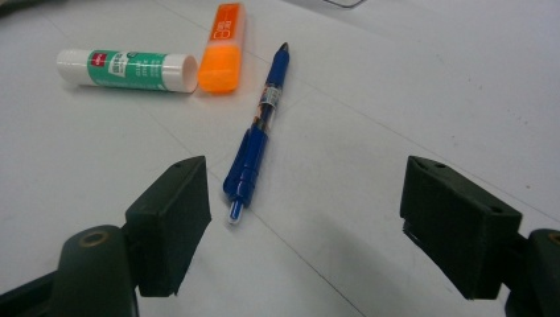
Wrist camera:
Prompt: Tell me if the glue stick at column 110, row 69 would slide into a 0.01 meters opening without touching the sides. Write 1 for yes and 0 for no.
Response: 0

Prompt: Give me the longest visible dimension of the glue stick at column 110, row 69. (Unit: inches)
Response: 3.9 inches

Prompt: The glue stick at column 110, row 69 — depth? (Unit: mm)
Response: 194 millimeters

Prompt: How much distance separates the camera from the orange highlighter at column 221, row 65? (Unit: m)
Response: 0.191 meters

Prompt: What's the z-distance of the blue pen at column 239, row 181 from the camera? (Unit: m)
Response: 0.145 meters

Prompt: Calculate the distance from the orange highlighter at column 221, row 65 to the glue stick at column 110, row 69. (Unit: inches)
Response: 3.0 inches

